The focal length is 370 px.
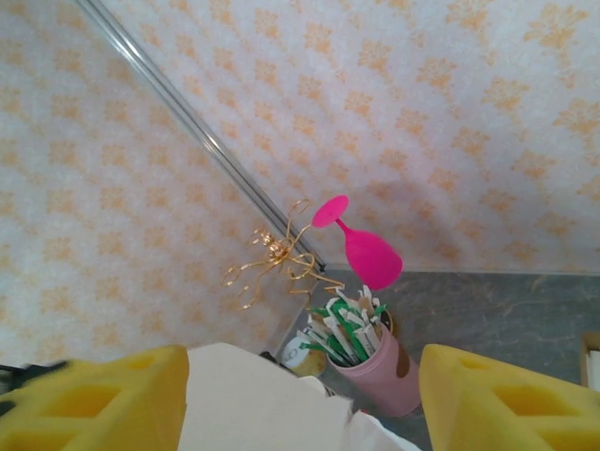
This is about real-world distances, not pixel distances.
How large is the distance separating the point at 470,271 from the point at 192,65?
0.712 metres

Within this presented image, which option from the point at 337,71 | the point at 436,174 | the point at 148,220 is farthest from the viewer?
the point at 148,220

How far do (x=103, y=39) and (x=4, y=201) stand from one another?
0.388m

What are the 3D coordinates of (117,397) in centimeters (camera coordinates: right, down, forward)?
(-3.3, 3.1, 6.7)

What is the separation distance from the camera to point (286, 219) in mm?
1037

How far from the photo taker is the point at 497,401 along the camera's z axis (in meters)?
0.064

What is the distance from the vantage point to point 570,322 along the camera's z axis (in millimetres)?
569

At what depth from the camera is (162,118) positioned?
0.858 meters

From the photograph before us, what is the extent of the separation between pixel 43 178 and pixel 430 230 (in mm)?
766

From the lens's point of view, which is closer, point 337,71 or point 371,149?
point 337,71

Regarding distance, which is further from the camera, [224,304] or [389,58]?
[224,304]

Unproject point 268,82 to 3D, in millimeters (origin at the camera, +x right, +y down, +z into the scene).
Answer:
(-60, -267, 693)

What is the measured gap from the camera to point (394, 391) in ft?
1.951

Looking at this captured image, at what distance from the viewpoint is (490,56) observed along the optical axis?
46.1cm

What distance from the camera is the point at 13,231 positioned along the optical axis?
67.3 cm

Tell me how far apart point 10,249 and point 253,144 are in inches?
20.16

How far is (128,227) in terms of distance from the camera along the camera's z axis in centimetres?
79.9

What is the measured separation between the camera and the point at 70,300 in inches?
28.47

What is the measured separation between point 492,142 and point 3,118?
2.745 ft

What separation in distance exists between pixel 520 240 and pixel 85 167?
2.774 ft

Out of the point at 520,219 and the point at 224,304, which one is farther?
the point at 224,304

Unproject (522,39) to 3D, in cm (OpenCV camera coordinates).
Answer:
(26.1, -21.8, 42.8)

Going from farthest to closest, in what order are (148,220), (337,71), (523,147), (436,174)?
1. (148,220)
2. (436,174)
3. (337,71)
4. (523,147)
